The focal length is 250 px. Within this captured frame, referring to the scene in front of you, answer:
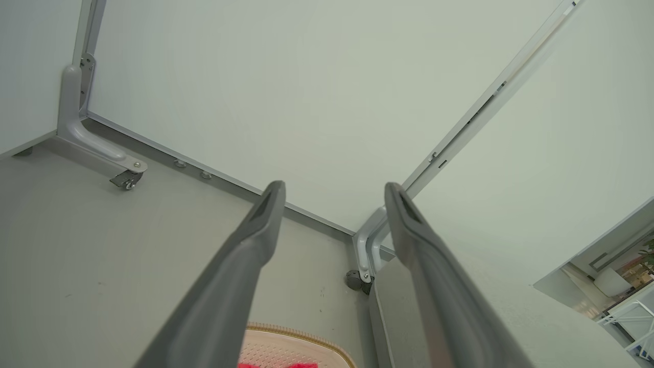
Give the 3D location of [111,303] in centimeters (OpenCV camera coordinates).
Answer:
(-41.1, 24.2, 45.5)

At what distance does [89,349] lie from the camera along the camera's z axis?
390 mm

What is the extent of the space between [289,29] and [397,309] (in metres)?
0.74

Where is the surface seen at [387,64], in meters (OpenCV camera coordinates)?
(0.160, -0.299, 0.667)

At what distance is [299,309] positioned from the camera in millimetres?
672

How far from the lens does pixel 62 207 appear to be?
527 millimetres

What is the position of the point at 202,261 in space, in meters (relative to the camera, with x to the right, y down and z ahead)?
(-0.314, 0.215, 0.622)

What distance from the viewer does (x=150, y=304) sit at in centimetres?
49.2

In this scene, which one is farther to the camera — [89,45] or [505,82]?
[505,82]

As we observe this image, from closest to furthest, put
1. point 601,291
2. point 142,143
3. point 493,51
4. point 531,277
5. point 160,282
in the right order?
point 160,282
point 493,51
point 142,143
point 531,277
point 601,291

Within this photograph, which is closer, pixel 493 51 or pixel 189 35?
pixel 189 35

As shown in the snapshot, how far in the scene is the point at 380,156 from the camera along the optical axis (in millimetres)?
809

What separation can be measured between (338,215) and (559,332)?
678 millimetres

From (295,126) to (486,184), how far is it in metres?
0.71

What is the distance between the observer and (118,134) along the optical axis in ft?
2.54

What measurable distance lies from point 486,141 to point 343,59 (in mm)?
537

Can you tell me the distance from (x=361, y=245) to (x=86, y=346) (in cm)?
76.4

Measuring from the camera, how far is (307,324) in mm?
653

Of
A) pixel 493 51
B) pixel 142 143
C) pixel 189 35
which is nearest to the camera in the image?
pixel 189 35

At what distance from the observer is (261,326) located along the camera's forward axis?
430 millimetres

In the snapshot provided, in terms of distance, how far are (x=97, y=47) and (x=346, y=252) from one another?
97.2 cm

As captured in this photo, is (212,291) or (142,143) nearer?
(212,291)

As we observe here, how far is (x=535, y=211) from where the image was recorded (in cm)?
98.0
